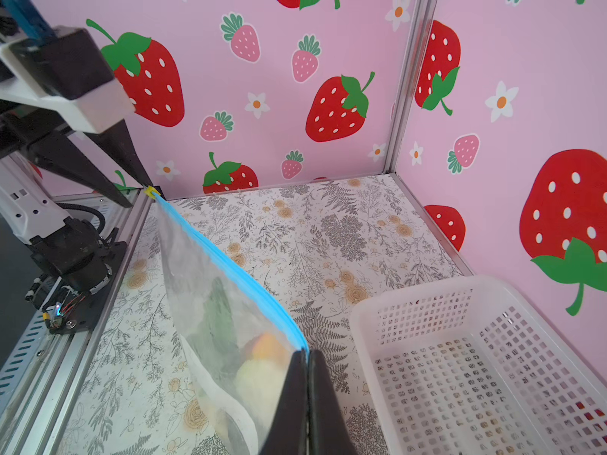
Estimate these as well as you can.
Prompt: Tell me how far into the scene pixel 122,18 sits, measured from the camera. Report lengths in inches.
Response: 20.2 inches

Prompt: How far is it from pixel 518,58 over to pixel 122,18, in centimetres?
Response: 74.4 centimetres

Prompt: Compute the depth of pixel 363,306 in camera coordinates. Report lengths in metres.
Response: 0.372 metres

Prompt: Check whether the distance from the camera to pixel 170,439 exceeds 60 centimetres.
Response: no

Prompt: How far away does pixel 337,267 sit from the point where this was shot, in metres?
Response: 0.554 metres

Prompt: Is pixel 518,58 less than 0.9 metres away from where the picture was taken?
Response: yes

